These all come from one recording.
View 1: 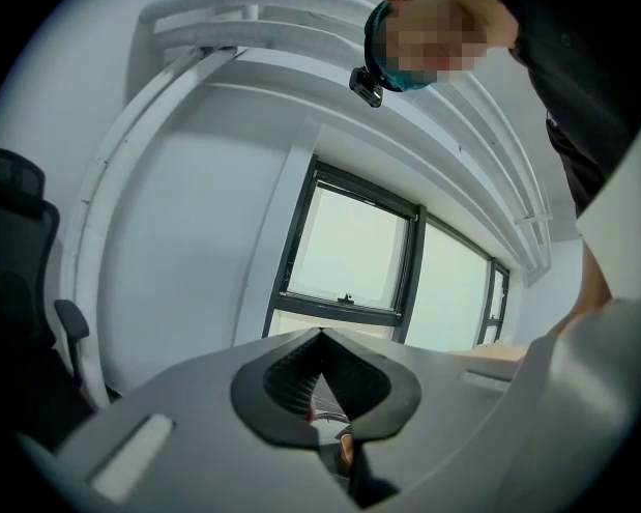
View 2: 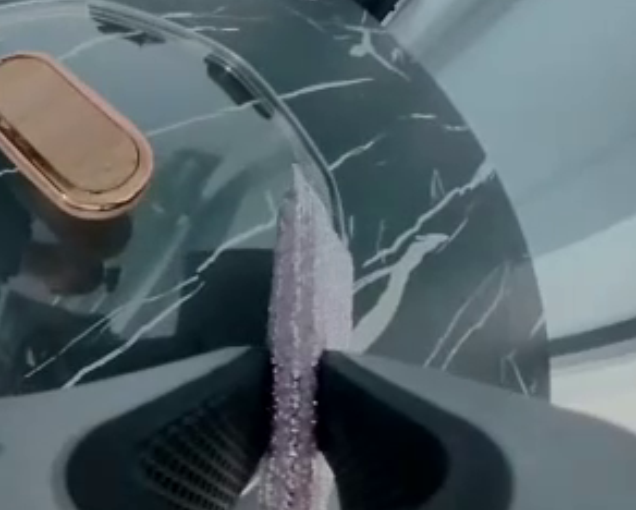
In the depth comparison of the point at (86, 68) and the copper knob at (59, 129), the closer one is the copper knob at (59, 129).
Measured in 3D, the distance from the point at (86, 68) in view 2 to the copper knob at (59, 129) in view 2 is 4.9 inches.
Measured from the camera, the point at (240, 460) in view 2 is 3.9 inches away.
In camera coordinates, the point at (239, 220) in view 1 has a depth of 21.3 inches.
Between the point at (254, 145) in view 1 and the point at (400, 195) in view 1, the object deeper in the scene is the point at (400, 195) in view 1.
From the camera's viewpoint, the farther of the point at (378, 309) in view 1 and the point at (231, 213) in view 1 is the point at (378, 309) in view 1.
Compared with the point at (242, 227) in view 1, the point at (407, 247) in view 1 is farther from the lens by 21.7 inches.
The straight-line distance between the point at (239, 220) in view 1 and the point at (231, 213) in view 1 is 1.7 inches.
